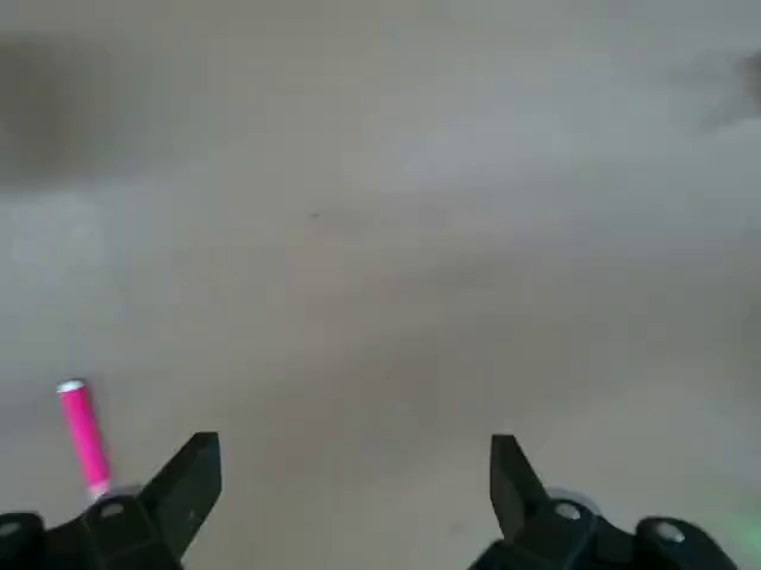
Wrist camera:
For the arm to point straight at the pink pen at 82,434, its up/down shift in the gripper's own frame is 108 mm down.
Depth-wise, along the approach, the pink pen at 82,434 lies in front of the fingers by 235 mm.
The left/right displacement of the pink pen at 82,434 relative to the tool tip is 263 mm to the left.
